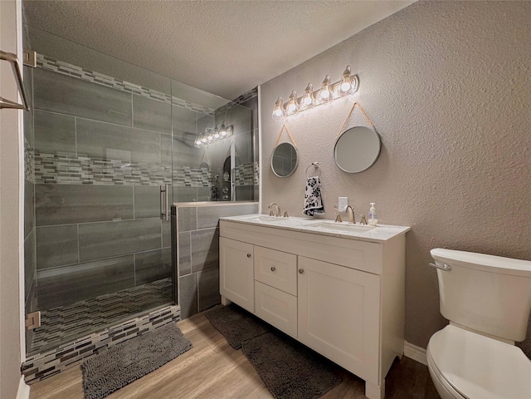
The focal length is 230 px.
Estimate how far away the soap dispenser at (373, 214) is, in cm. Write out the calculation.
Endpoints: (373, 202), (373, 226)
Real span: about 17.0 cm
Span in the image = 226 - 202 = 24 px
Distance from the camera = focal length * real span / span in the image = 230 * 17.0 / 24 = 162.9 cm
